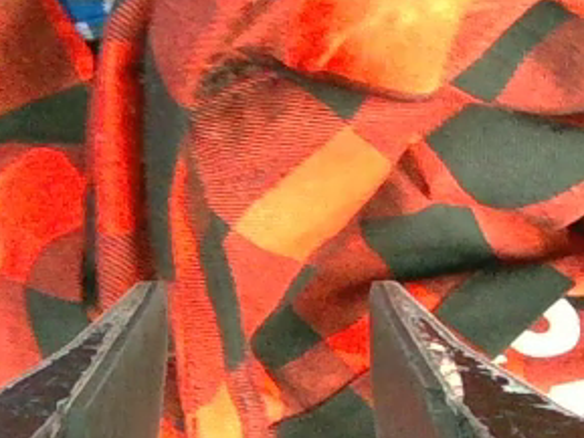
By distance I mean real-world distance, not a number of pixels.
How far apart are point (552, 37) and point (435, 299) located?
89 mm

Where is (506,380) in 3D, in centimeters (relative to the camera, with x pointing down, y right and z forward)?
(2.0, 2.6, 9.8)

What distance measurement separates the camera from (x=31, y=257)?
19.6 centimetres

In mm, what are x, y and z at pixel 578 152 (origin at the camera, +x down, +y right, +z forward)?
(-19, 80, 221)

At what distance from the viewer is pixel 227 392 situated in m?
0.19

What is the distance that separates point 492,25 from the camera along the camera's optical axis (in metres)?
0.17

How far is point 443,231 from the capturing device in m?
0.25

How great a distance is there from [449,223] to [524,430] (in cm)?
16.7

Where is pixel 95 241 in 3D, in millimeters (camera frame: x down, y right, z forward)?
(5, -43, 171)

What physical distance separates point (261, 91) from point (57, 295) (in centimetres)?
6.9

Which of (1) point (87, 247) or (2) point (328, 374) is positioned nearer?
(1) point (87, 247)

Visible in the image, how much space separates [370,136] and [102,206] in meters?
0.07

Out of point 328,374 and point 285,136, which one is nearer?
point 285,136

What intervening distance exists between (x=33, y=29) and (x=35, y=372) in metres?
0.15

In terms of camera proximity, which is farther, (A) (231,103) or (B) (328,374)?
(B) (328,374)

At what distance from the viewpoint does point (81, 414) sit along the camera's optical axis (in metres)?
0.09

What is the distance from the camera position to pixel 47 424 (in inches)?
3.29

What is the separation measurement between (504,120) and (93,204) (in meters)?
0.11

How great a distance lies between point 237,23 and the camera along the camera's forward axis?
0.15 m

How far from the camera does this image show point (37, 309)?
0.19 meters

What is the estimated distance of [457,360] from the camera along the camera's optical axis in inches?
4.07
